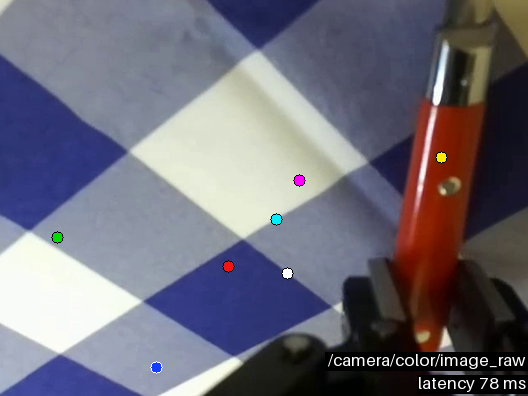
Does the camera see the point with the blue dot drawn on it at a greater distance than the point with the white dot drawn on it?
yes

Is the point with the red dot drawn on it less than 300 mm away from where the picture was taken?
yes

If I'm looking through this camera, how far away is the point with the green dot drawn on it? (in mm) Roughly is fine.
180

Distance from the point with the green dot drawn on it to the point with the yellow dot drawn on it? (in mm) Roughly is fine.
111

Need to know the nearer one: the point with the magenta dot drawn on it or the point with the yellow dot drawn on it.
point with the yellow dot drawn on it

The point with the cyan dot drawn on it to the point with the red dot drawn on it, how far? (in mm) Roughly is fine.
25

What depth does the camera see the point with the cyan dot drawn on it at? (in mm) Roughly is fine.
173

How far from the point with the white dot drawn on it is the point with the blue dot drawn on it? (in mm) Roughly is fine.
70

